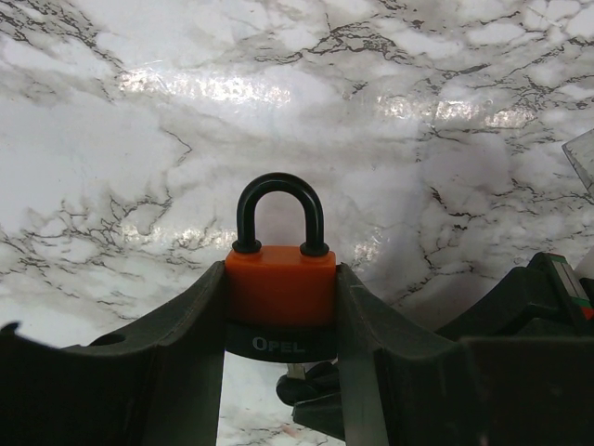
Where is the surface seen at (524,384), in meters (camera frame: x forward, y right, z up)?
(0.032, 0.020, -0.014)

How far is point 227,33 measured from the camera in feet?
0.520

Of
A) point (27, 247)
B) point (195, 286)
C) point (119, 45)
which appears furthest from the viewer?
point (27, 247)

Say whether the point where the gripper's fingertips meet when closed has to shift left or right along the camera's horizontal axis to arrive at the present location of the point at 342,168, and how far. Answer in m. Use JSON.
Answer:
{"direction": "right", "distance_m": 0.027}

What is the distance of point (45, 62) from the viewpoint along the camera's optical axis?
0.530ft

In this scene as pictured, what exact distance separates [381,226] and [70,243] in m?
0.159

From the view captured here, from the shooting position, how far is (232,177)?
176 millimetres

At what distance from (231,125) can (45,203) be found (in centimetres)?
10.1

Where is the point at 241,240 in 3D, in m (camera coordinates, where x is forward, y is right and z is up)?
(0.136, -0.022, -0.005)

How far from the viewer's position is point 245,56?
161 millimetres

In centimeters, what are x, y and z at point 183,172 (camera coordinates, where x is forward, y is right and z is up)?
(17.5, -5.6, 2.6)

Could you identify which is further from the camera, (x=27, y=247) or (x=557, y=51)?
(x=27, y=247)

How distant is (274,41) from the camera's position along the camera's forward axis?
0.159 m

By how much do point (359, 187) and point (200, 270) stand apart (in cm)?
9.1

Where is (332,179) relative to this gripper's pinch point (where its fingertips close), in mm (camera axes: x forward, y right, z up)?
(27, 22, 42)

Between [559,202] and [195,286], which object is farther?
[559,202]

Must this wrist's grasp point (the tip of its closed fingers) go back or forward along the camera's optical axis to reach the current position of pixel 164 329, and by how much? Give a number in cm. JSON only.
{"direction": "back", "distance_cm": 6.6}

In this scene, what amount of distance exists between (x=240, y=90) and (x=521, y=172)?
5.48 inches

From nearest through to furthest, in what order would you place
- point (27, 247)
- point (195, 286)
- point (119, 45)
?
point (195, 286) → point (119, 45) → point (27, 247)

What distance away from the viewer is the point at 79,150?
0.172 meters

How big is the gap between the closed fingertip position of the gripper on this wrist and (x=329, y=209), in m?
0.046

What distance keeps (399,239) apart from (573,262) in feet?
0.304

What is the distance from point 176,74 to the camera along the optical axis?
163mm

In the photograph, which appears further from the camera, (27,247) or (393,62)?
(27,247)

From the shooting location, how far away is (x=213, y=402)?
0.364ft

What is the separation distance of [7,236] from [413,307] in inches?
8.40

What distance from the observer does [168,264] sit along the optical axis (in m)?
0.187
